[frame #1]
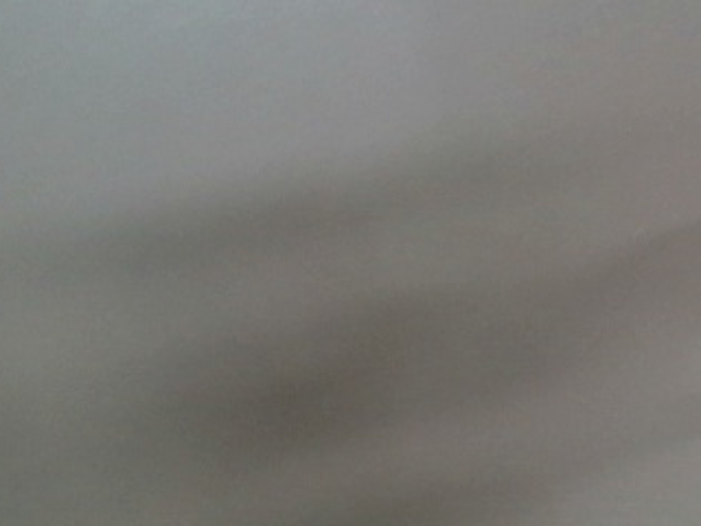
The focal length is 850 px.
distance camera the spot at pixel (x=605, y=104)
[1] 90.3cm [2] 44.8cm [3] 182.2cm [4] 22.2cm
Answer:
[2] 44.8cm
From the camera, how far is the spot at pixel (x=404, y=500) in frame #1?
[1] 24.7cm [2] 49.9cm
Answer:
[2] 49.9cm
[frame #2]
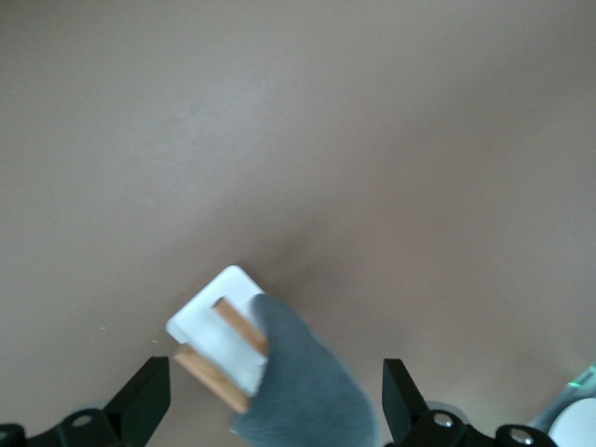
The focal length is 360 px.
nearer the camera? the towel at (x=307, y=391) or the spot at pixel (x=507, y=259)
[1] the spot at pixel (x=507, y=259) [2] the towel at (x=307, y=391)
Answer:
[2] the towel at (x=307, y=391)
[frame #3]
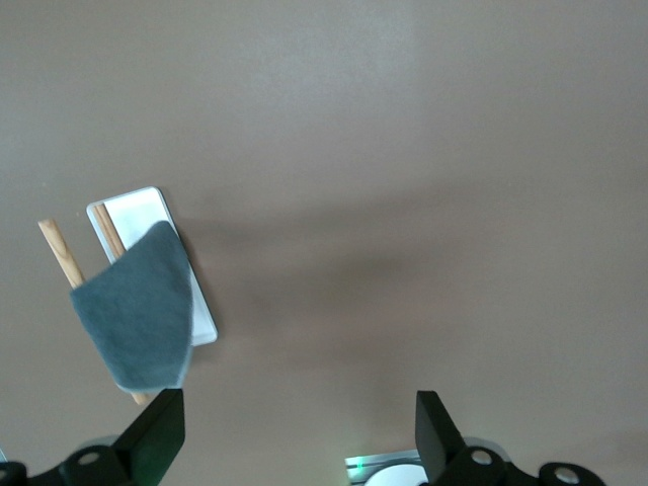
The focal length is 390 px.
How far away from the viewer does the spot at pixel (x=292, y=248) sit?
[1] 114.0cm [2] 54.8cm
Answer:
[2] 54.8cm
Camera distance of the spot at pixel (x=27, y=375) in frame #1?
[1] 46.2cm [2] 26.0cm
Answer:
[1] 46.2cm
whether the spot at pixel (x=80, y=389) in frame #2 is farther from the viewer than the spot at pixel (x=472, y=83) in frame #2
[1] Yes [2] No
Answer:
[2] No
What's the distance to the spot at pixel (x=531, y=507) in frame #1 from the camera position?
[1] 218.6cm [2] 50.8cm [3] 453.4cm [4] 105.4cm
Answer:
[2] 50.8cm
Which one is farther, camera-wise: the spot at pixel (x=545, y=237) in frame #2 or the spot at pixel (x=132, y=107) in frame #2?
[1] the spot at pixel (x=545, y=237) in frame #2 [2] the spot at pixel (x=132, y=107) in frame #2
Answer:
[1] the spot at pixel (x=545, y=237) in frame #2
